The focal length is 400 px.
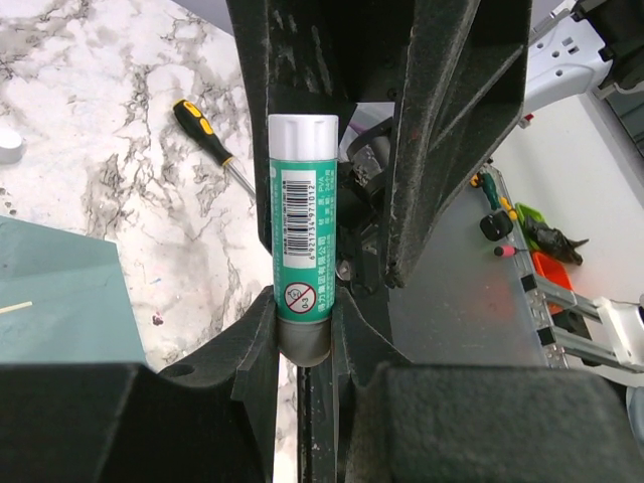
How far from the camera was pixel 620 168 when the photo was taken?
83.71 inches

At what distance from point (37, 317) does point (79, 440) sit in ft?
1.039

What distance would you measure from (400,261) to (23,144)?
369 mm

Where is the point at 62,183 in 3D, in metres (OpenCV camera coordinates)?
(-0.227, -0.054, 0.338)

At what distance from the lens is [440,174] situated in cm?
11.8

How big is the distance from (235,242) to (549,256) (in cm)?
224.1

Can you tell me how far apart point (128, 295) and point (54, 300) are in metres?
0.052

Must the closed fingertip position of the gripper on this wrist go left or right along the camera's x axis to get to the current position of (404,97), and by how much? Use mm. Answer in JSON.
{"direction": "right", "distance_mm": 26}

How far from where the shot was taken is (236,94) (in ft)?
1.748

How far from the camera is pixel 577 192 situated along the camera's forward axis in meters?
2.282

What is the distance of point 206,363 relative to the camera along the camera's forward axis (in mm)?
78

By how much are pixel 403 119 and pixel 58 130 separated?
14.85 inches

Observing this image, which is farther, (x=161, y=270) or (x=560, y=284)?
(x=560, y=284)

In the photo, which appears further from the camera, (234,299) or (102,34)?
(102,34)

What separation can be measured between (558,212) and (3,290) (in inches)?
104.17

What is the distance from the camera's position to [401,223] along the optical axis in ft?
0.339

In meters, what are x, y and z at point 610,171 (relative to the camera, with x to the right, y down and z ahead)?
(1.578, -0.414, 2.160)

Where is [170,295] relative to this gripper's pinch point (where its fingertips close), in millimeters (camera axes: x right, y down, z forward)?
(-131, 25, 202)

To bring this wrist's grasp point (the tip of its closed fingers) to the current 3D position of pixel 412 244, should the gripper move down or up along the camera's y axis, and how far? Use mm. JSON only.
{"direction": "up", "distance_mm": 19}

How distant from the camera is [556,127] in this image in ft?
8.012

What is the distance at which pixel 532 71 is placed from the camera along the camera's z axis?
376mm

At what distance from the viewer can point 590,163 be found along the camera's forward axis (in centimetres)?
225.4

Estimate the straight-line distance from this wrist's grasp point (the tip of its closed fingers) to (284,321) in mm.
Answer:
43

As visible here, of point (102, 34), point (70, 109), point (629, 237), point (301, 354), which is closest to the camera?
point (301, 354)

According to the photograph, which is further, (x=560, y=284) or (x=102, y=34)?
(x=560, y=284)

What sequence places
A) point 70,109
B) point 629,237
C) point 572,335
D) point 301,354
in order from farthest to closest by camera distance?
point 629,237, point 572,335, point 70,109, point 301,354

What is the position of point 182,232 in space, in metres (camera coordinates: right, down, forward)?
(-0.140, -0.013, 0.387)
